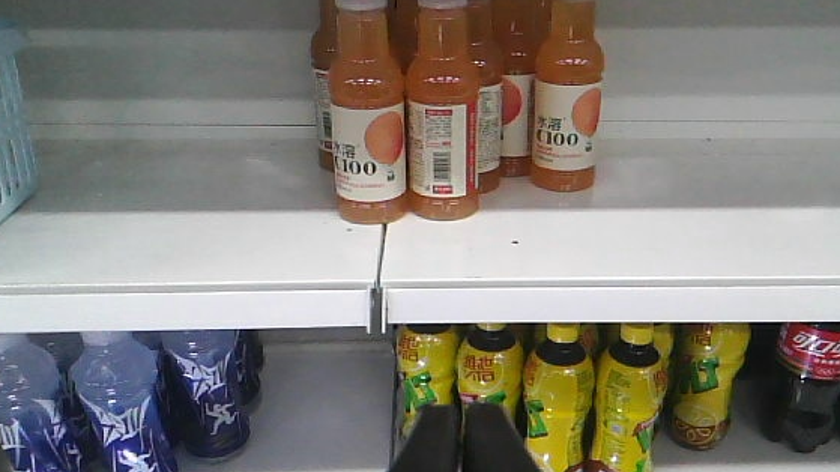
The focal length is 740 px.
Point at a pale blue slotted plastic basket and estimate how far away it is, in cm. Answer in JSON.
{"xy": [9, 176], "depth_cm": 64.6}
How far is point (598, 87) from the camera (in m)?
0.69
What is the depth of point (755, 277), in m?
0.57
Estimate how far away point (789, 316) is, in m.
0.58
